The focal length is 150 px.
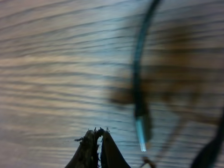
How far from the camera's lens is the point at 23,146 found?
0.153 m

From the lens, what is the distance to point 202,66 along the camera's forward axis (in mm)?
96

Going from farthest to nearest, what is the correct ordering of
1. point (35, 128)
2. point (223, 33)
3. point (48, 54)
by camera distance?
point (35, 128) → point (48, 54) → point (223, 33)

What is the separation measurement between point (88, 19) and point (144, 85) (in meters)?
0.058

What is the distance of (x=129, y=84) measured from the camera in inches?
4.27

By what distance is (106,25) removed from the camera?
0.098m

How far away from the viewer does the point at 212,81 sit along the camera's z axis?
98 millimetres

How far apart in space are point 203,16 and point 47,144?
161 millimetres

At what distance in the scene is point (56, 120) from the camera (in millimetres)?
133

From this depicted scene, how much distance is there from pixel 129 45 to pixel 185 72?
3.9 cm

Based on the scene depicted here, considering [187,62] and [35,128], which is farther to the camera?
[35,128]

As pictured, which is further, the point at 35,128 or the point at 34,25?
the point at 35,128

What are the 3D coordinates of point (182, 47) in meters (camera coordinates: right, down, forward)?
(0.043, -0.022, 0.094)

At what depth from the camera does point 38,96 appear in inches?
5.04

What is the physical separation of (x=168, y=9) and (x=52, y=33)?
0.078 meters

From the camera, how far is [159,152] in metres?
0.122

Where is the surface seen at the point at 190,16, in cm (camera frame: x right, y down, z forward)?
(4.4, -3.8, 8.8)
